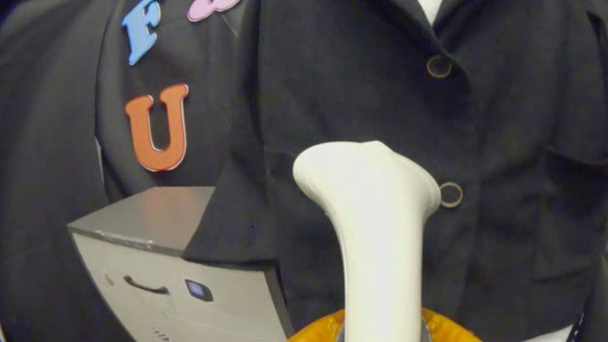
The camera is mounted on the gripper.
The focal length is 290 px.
depth from camera for point column 478, row 66
Use meters. A rough figure will do. Answer: roughly 0.21 meters
What's the distance to the black blazer at column 434, row 135 from the camera position? Use meters. A rough figure will do. Answer: roughly 0.22 meters
Give me the range from the camera to the grey cabinet at column 180, row 279. Use meters. A rough figure will do. Answer: roughly 0.36 meters
Report the depth value at point column 395, row 60. Use meters. A rough figure will do. Answer: roughly 0.23 meters
Note to self: check how much farther point column 251, row 119 is from the camera than point column 332, row 5. Use meters. A rough figure will do. Answer: roughly 0.09 meters
How far away from the viewer does point column 581, row 226 sit? Use meters. A rough figure will do. Answer: roughly 0.18 meters
Camera-to-point column 539, row 5 range? Use meters. A rough figure will do. Answer: roughly 0.18 meters
